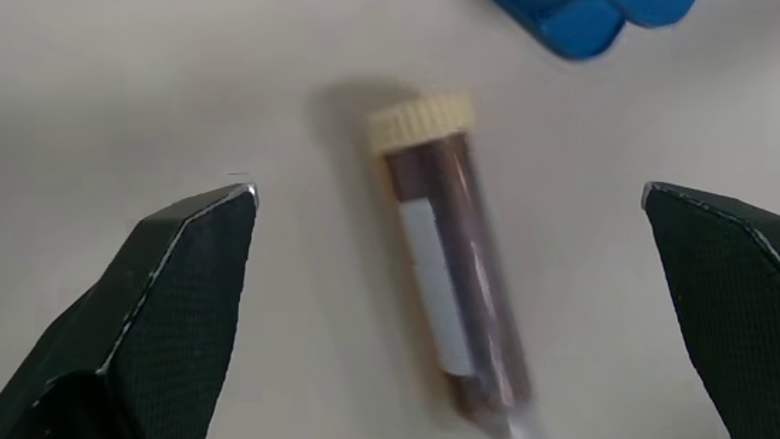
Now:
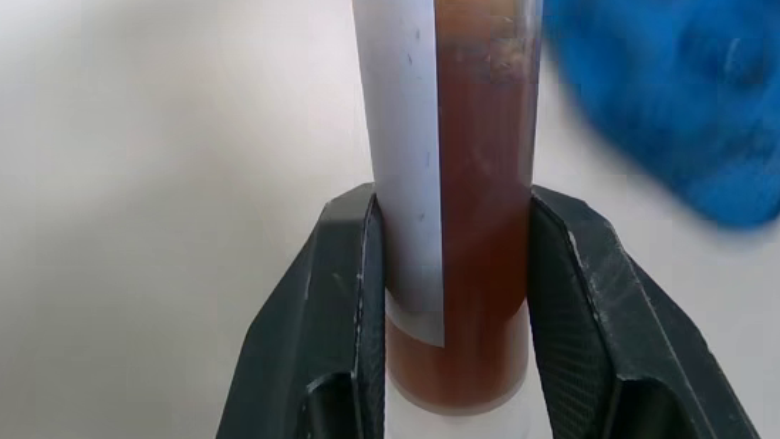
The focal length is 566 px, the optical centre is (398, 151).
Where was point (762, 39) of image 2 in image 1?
out of view
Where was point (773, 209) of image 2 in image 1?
[614, 42]
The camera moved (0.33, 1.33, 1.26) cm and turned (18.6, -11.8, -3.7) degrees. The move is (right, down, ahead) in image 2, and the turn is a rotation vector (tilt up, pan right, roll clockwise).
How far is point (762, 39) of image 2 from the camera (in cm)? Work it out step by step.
Match in image 1: out of view, so can't triangulate
Estimated depth ≈ 16.0 cm
